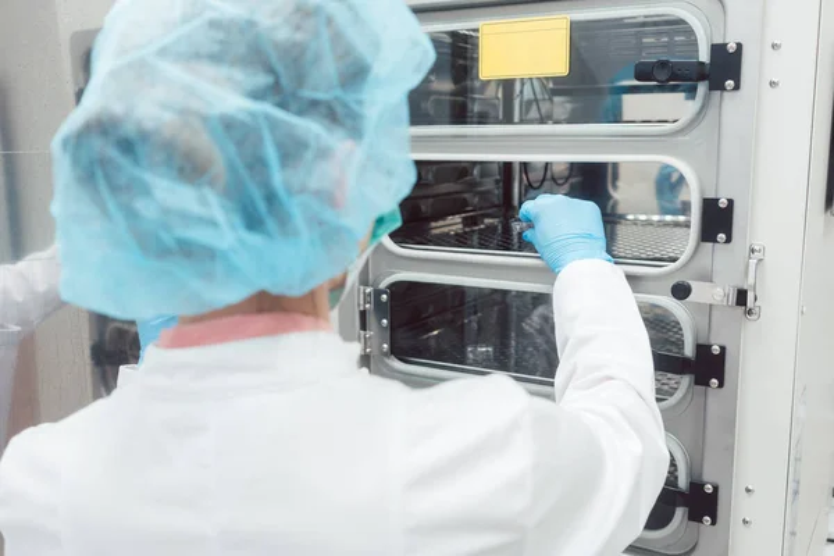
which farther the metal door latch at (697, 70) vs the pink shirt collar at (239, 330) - the metal door latch
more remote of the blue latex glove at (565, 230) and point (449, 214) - point (449, 214)
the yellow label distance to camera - 1.238 metres
